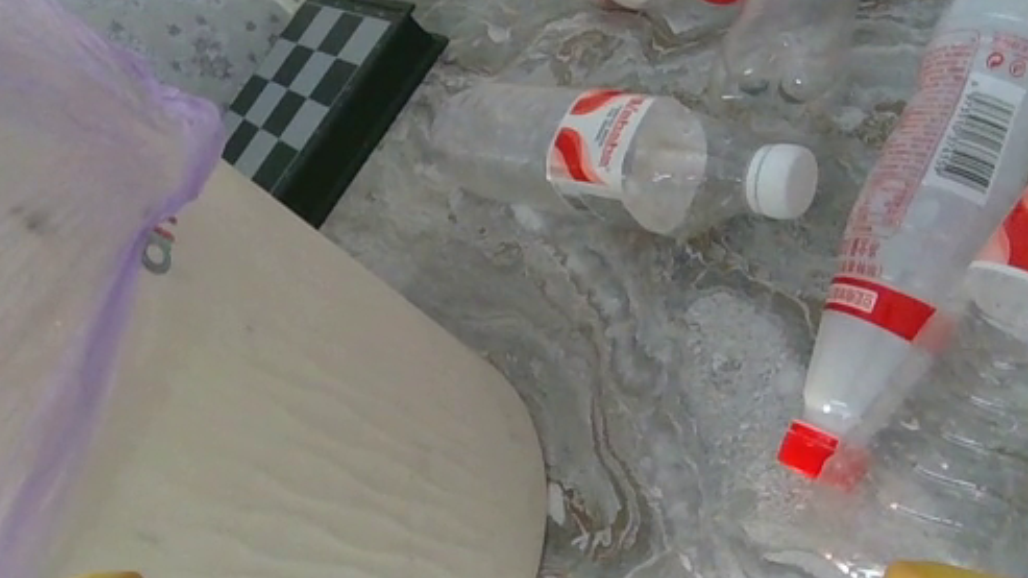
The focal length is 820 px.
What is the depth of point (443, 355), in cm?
35.2
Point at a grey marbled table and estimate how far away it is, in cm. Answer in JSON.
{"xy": [672, 424], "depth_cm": 37.4}
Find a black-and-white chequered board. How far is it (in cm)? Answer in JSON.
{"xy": [326, 90], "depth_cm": 63.3}
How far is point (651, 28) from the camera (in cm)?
50.4
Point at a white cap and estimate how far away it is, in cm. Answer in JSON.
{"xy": [780, 178], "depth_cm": 34.3}
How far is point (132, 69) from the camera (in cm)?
23.2
